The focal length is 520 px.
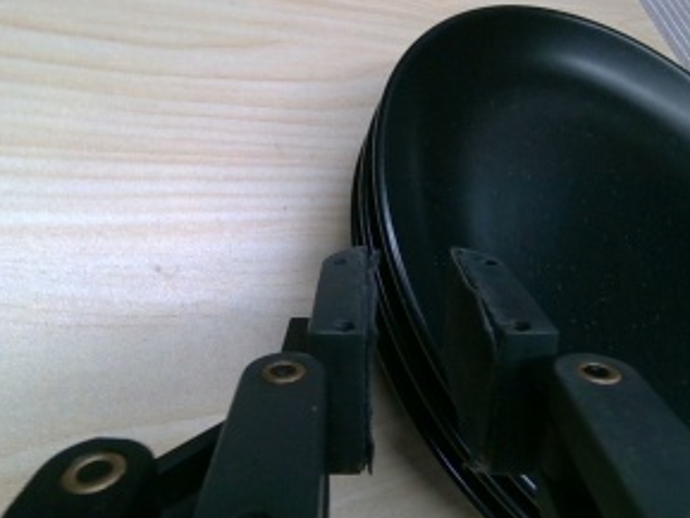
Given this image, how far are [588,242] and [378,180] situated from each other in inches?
4.01

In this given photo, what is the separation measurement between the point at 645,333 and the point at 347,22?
0.183 meters

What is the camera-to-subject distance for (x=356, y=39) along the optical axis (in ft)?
0.777

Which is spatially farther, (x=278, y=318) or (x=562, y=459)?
(x=278, y=318)

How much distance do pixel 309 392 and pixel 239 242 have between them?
0.354ft

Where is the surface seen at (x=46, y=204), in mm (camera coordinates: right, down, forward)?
(-87, -16, 154)

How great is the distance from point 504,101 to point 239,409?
0.580 feet

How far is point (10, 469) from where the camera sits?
12.2 cm

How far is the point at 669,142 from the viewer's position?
0.223 meters

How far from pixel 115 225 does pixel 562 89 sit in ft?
0.592

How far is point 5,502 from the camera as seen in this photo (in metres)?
0.119

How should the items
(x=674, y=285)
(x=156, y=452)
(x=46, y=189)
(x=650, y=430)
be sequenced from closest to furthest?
1. (x=650, y=430)
2. (x=156, y=452)
3. (x=46, y=189)
4. (x=674, y=285)

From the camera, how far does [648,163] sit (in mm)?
218

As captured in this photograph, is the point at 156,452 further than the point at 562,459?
Yes

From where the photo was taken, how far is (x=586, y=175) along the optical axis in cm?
20.8

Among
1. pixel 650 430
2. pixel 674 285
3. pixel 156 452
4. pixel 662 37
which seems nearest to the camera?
pixel 650 430

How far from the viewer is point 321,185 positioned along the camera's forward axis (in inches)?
7.51

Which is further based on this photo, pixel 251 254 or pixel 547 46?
pixel 547 46

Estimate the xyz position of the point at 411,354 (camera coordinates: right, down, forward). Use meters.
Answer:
(0.016, 0.022, 0.121)

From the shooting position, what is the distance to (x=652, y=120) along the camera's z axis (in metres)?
0.224

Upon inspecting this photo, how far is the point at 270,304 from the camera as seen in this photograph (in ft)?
0.533

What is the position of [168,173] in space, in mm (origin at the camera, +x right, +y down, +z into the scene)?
(-58, -28, 172)

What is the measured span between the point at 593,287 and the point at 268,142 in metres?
0.131
